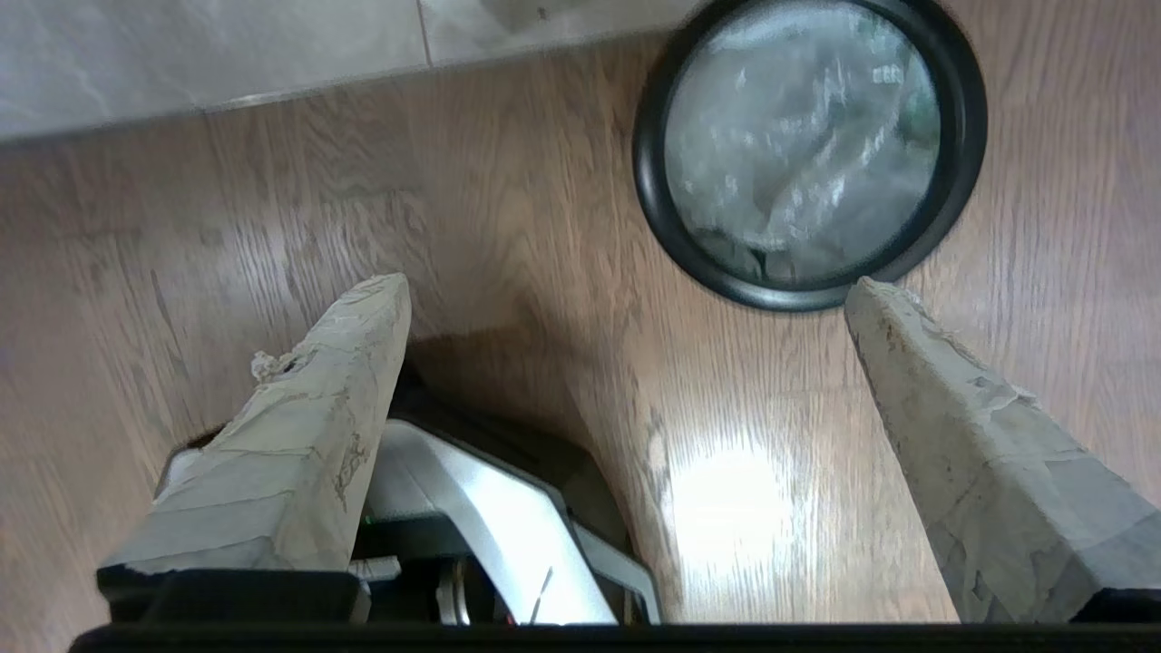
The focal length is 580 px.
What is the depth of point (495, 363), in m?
0.769
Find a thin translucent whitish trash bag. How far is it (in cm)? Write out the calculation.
Pixel: (804, 112)
Edges: (666, 151), (939, 130)
Span in pixels = sqrt((939 - 666)^2 + (151 - 130)^2) = 274 px
Physical span ≈ 16.7 cm
Distance from the camera = focal length * physical span / span in pixels = 580 * 16.7 / 274 = 35.4 cm
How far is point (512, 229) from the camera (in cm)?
71.8
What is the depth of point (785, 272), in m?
0.385
